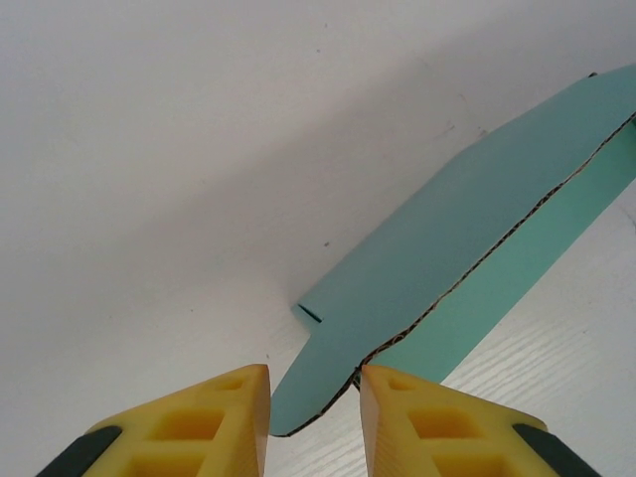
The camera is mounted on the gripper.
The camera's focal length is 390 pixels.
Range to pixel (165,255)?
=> 9.0 in
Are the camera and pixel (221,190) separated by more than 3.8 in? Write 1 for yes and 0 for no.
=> 1
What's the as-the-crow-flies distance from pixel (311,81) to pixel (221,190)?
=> 3.6 in
